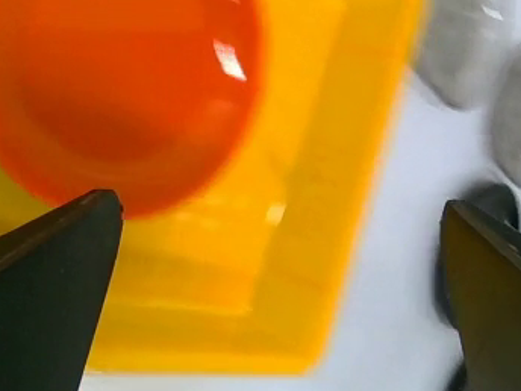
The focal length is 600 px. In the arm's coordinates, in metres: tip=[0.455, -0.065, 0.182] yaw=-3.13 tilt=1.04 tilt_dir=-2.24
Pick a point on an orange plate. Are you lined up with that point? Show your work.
Orange plate: at (111, 35)
Spot straight below the gripper: (34, 142)
Gap right in the image: about 0.040 m
Gap up in the image: about 0.045 m
Image right, in the arm's axes = (cos(yaw), sin(yaw)) = (cos(-3.13), sin(-3.13)) = (-1.000, -0.012)
Image up, in the arm's axes = (-sin(yaw), cos(yaw)) = (0.012, -1.000)
Move = gap right * image right + gap up * image up = 0.040 * (-1.000, -0.012) + 0.045 * (0.012, -1.000) = (-0.039, -0.045) m
Goal = tip + move = (0.455, -0.065) + (-0.039, -0.045) = (0.416, -0.110) m
Length of the move = sqrt((-0.039)^2 + (-0.045)^2) = 0.060 m
Lined up (within 0.02 m)? 0.060 >= 0.02, so no
